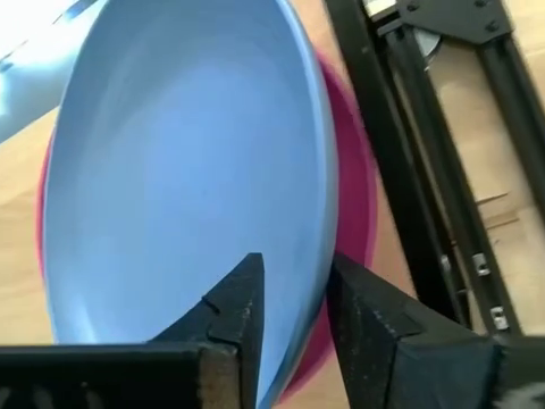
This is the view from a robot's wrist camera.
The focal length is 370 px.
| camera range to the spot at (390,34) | 29.4 cm |
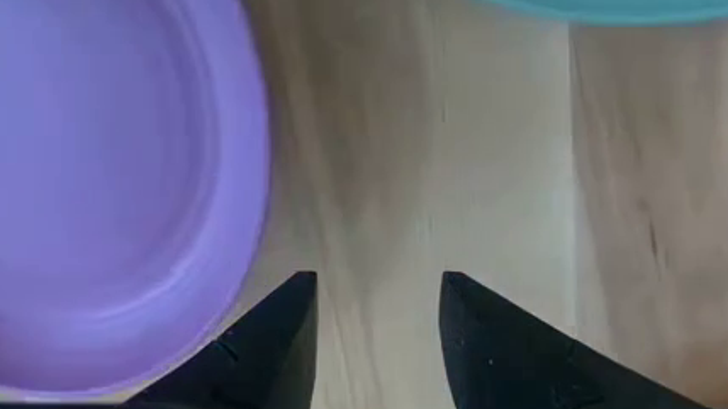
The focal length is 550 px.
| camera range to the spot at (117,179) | 18.1 cm |
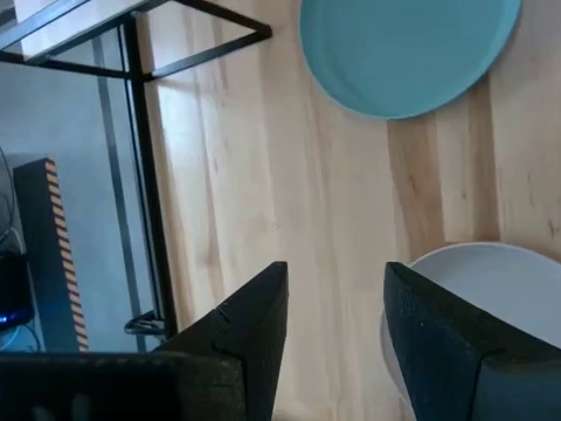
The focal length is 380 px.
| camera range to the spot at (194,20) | 45.3 cm |
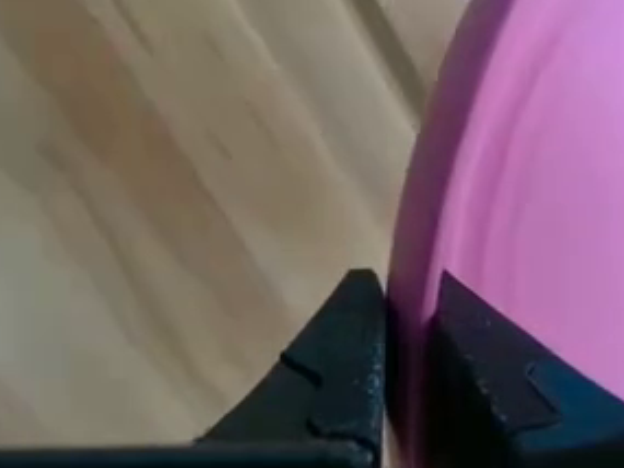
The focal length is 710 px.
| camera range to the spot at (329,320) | 8.6 cm |
